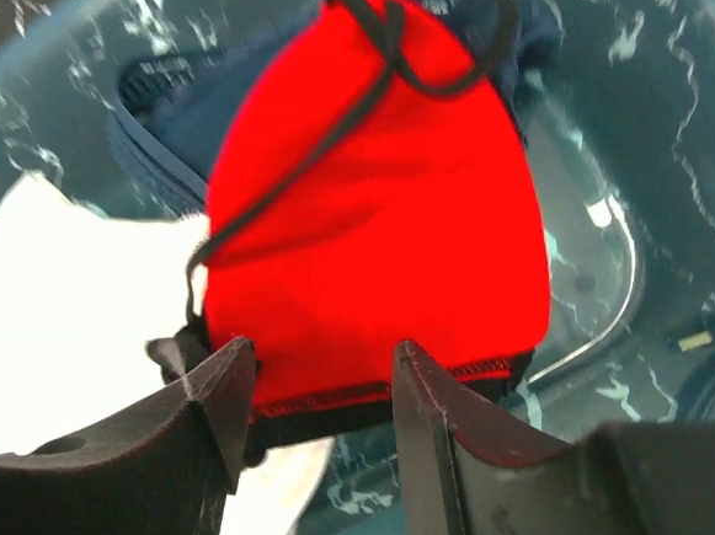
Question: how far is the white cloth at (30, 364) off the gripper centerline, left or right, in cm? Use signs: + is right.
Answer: -11.7

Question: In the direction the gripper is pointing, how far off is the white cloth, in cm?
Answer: 2.9

